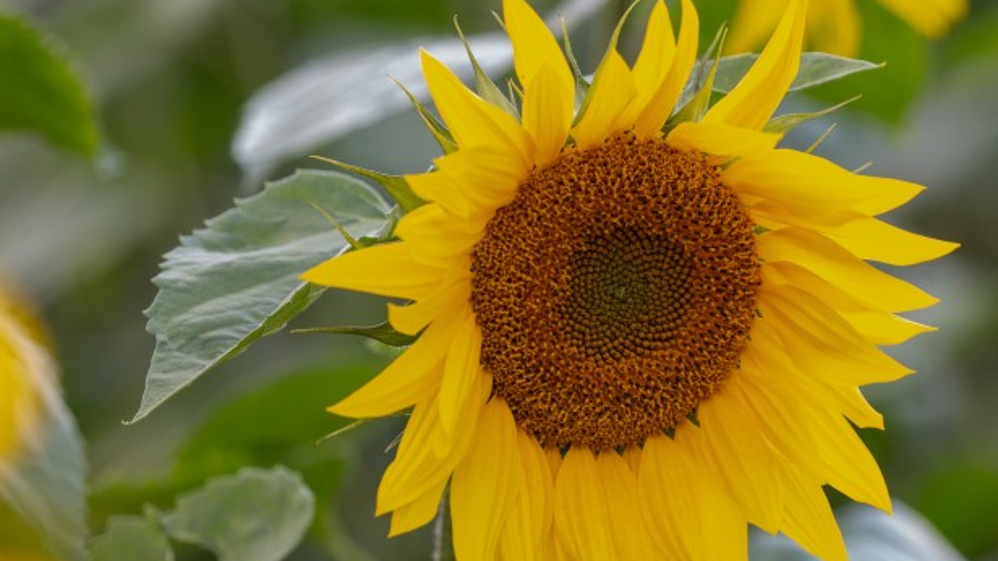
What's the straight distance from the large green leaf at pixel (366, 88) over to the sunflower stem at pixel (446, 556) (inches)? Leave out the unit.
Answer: 6.0
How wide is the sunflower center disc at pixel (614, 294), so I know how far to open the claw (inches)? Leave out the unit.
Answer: 3.0
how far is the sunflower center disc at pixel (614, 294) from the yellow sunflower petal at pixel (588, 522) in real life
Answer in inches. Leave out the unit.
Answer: 2.5
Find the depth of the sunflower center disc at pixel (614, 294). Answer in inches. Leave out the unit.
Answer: 26.6
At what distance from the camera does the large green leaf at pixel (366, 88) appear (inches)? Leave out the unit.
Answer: 29.4
